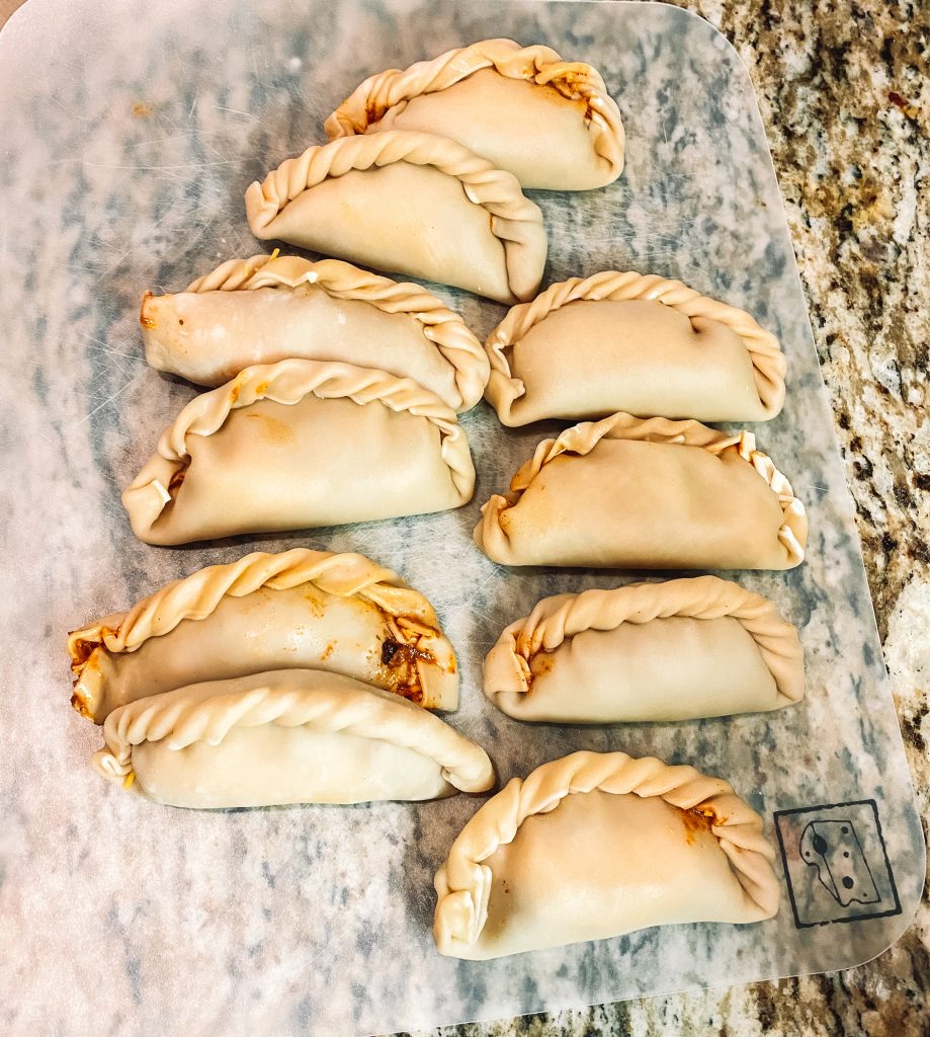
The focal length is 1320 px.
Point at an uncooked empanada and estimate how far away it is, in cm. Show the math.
Pixel: (285, 744)
Edges: (104, 738), (484, 753)
Apparent size = √((484 - 104)² + (753 - 738)²) = 380 px
Real size ≈ 12.5 cm
Distance from the camera = focal length · real size / apparent size = 1320 · 12.5 / 380 = 43.4 cm
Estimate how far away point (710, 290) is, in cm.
52.9
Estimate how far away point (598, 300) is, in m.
0.507
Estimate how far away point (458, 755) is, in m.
0.444
